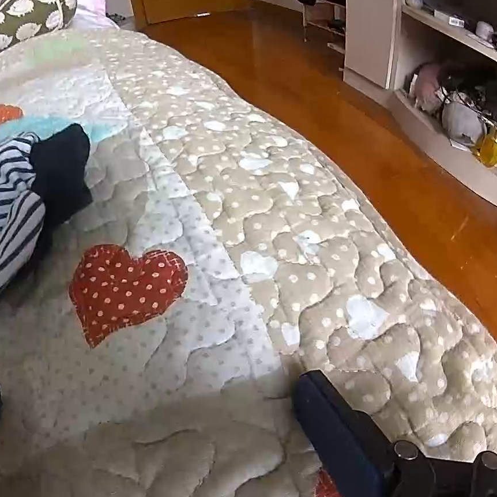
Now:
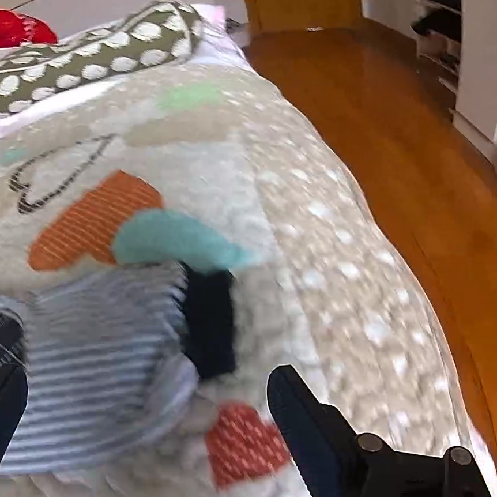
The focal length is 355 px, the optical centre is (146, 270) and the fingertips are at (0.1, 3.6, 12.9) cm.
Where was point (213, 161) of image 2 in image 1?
[72, 77]
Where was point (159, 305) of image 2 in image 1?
[4, 157]
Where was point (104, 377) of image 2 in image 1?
out of view
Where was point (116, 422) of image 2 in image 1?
out of view
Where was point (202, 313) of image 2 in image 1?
[47, 156]
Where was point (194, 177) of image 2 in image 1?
[53, 91]
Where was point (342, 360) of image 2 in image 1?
[219, 191]
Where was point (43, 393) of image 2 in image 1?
out of view
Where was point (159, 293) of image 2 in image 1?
[4, 149]
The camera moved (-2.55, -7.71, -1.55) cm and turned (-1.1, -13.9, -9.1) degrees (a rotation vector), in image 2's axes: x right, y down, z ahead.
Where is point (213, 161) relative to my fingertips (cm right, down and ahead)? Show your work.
Same point in image 1: (72, 77)
Lens distortion: too large to triangulate
Estimated depth ~ 27.4 cm
Right of the camera ~ 5.4 cm
Down from the camera ~ -8.9 cm
From the fingertips = (right, down, depth) - fingertips = (5.4, -8.9, 27.4) - (0.1, 3.6, 12.9) = (5.3, -12.5, 14.5) cm
Between the fingers? no
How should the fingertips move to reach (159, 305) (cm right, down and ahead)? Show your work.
Same point in image 1: (4, 157)
Lens distortion: noticeable, but triangulation still works here
Without the rotation = (4, 157) rotated by (1.1, 13.9, 9.1) degrees = (115, 143)
Parallax in y = 143 - 305 = -162 px
Pixels from centre = 143 - 270 = -127 px
Depth = (focal length * move down - pixels from centre * move ahead) / parallax = (355 * (-7.71) - (-127) * (-1.55)) / (-162) = (-2737.05 - 196.85) / (-162) = -2933.9 / (-162) = 18.1 cm
Right of the camera = (x - centre x) * depth / focal length = (159 - 146) * 18.1 / 355 = 0.7 cm
Down from the camera = (y - centre y) * depth / focal length = (305 - 270) * 18.1 / 355 = 1.8 cm
From the fingertips = (right, down, depth) - fingertips = (0.7, 1.8, 18.1) - (0.1, 3.6, 12.9) = (0.6, -1.8, 5.2) cm
Between the fingers? no
